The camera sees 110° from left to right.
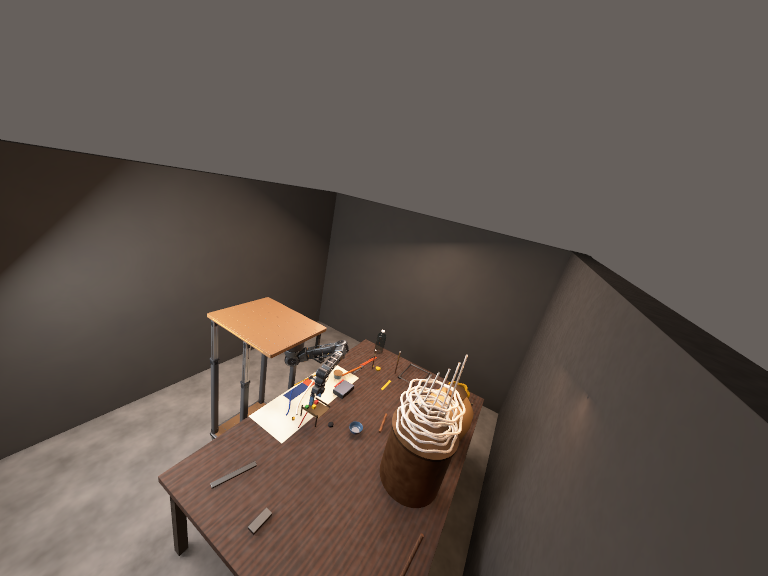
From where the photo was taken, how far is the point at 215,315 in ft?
7.097

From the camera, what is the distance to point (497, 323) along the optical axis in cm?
362.5

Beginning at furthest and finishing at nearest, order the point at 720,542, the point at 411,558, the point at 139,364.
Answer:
the point at 139,364
the point at 411,558
the point at 720,542

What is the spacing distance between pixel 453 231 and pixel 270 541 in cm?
343.6

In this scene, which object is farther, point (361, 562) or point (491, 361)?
point (491, 361)

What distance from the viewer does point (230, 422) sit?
272.6 cm

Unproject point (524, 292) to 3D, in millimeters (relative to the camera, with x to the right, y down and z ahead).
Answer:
(1755, 56, 3389)

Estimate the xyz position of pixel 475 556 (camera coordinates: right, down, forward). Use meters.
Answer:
(0.649, 1.903, 1.923)

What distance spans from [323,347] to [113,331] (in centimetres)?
205.0

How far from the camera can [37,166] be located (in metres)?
1.833

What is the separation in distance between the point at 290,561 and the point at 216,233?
2.926 meters

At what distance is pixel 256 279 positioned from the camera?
12.086 ft

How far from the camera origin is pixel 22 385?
6.976ft

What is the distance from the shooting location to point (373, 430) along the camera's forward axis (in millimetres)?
2269

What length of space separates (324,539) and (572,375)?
1.627 m

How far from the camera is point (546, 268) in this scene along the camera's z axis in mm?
3221

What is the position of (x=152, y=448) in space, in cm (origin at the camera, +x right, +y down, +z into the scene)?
(-211.5, 146.7, 247.9)

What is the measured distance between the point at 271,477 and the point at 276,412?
533 mm

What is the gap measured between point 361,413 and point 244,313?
1332 mm

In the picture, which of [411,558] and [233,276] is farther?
[233,276]

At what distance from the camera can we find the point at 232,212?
10.122 feet

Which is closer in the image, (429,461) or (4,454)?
(429,461)

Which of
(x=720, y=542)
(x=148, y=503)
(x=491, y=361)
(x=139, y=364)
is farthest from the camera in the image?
(x=491, y=361)
